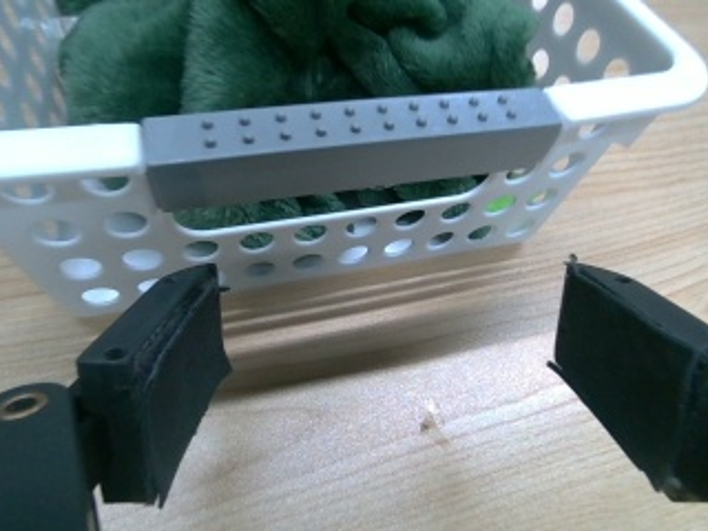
Estimate the distance that separates the spot at pixel [682, 408] and the green cloth located at [313, 49]. No need to be exact. Use a full sentence.
From the spot at pixel [682, 408] to the green cloth located at [313, 49] it is 0.12 m.

Estimate the distance that separates the spot at pixel [695, 509] and the spot at pixel [443, 202]. No need to be exact. Use a full sentence.
From the spot at pixel [695, 509] to the spot at pixel [443, 202] it is 0.10 m.

Estimate the distance that separates the spot at pixel [56, 317] and the spot at pixel [51, 138]. No need to be exact. Use a full sentence.
From the spot at pixel [56, 317] to the spot at pixel [51, 138] it is 0.08 m.

Estimate the distance that separates the spot at pixel [459, 67] and the spot at pixel [419, 122]. No need to be exact. Use a full sentence.
From the spot at pixel [459, 67] to the spot at pixel [419, 122] it is 0.06 m.

From the camera, how far is the green cloth located at [313, 49]? No need to be exact. Use a full sentence.
Relative to the camera, the green cloth located at [313, 49] sits at a depth of 0.13 m.

What's nearer the camera in this picture, the spot at pixel [695, 509] or the spot at pixel [51, 138]? Use a full sentence.
Comparing the spot at pixel [695, 509] with the spot at pixel [51, 138], the nearer to the camera is the spot at pixel [51, 138].

the depth at the spot at pixel [443, 202]? No need to be exact. Use a full sentence.
The depth at the spot at pixel [443, 202] is 0.13 m.

